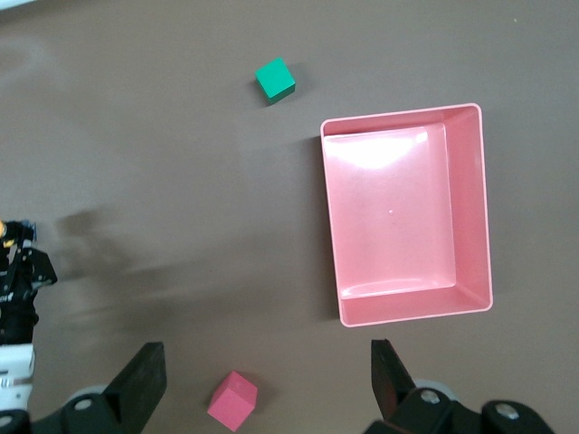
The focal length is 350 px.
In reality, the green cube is 5 cm wide.
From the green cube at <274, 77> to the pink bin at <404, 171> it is 28 cm.
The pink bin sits 62 cm from the camera.
